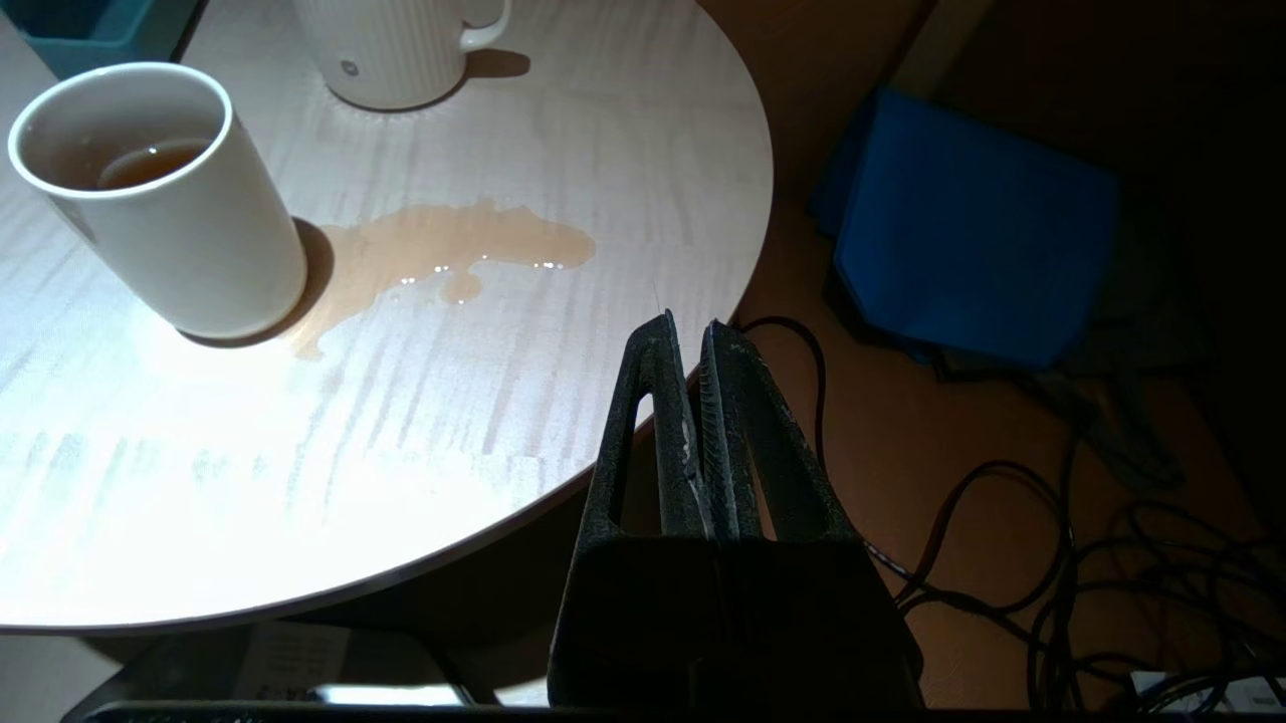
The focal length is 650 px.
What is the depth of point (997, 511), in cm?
60.5
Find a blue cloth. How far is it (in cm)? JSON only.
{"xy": [967, 217], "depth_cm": 64.7}
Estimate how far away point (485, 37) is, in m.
0.394
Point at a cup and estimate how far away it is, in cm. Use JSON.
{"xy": [132, 147], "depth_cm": 27.0}
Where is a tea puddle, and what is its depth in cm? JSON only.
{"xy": [422, 244], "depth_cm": 34.7}
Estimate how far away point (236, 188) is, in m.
0.250
